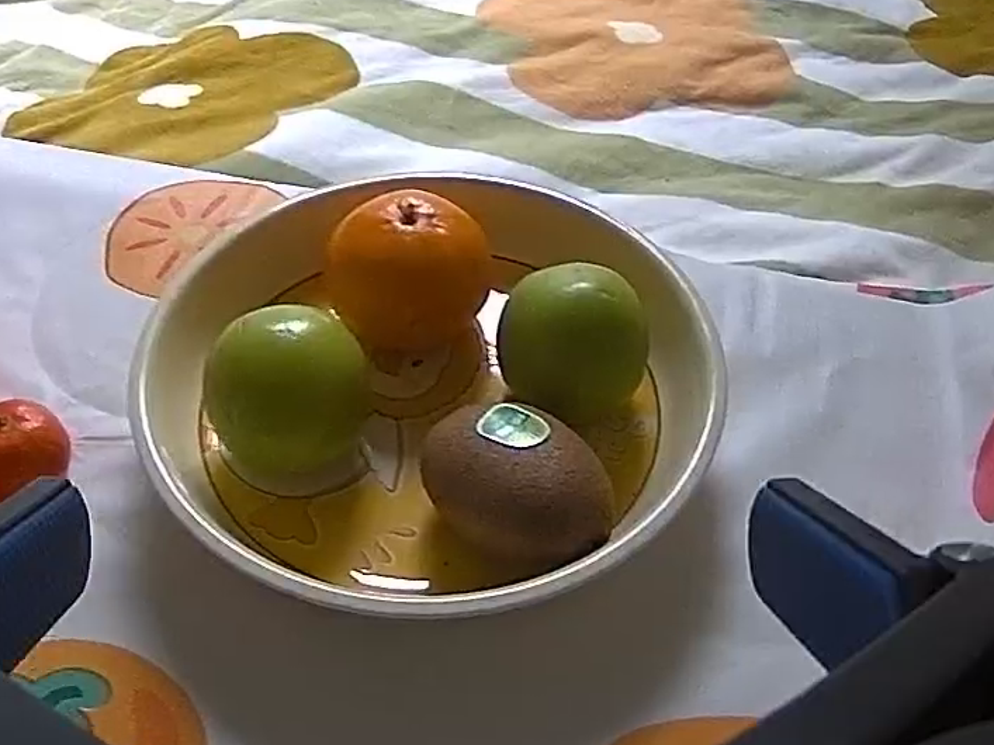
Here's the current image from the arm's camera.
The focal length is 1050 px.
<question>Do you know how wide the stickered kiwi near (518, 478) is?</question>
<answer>Close to 4.7 cm.</answer>
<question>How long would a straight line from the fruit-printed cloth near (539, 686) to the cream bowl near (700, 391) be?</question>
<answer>Straight line: 11.2 cm.</answer>
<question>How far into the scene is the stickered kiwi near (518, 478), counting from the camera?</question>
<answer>29.7 cm from the camera.</answer>
